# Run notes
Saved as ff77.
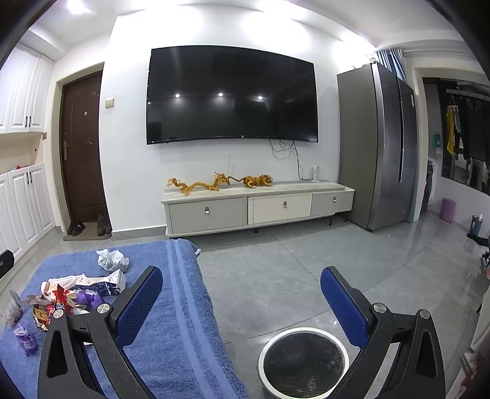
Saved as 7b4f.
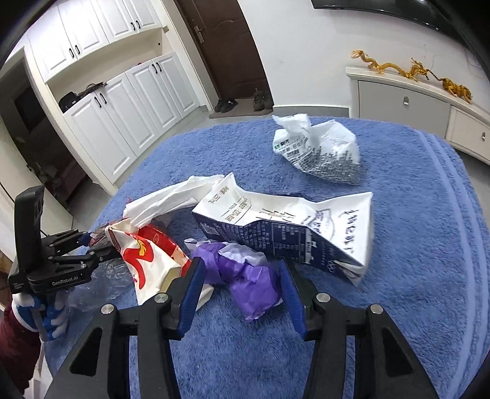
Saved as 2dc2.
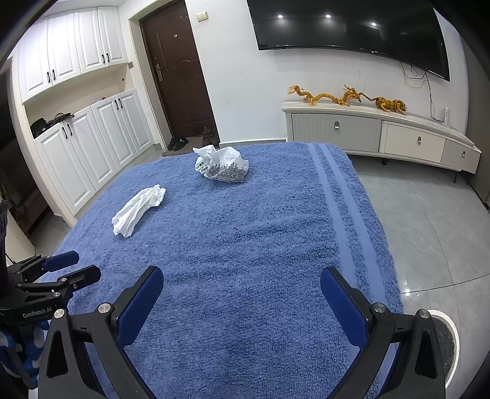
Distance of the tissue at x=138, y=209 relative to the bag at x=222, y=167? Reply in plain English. The tissue at x=138, y=209 lies at a distance from the bag at x=222, y=167 of about 0.15 m.
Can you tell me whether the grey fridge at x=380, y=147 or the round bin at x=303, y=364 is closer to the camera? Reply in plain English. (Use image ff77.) Of the grey fridge at x=380, y=147 and the round bin at x=303, y=364, the lower depth value goes to the round bin.
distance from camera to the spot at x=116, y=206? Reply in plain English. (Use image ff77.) Along the camera's viewing axis, the spot at x=116, y=206 is 1.43 m out.
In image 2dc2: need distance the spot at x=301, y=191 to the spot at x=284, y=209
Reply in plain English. Between the spot at x=301, y=191 and the spot at x=284, y=209, the distance is 0.04 m.
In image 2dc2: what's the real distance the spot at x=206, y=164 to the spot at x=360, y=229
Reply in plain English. distance from the spot at x=206, y=164 to the spot at x=360, y=229 is roughly 0.25 m
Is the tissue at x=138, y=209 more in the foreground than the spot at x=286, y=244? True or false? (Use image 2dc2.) False.
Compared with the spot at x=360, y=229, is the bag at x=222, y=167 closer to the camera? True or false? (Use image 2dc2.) False.
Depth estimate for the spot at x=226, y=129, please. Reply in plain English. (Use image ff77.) The distance between the lens and the spot at x=226, y=129 is 1.42 m.
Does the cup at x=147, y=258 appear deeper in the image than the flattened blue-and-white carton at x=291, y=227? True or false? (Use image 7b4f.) True.
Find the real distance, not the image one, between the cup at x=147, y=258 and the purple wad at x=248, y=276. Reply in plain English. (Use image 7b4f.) The distance of the cup at x=147, y=258 from the purple wad at x=248, y=276 is about 0.09 m.
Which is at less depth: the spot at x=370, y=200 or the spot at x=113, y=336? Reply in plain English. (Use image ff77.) The nearer to the camera, of the spot at x=370, y=200 and the spot at x=113, y=336, is the spot at x=113, y=336.
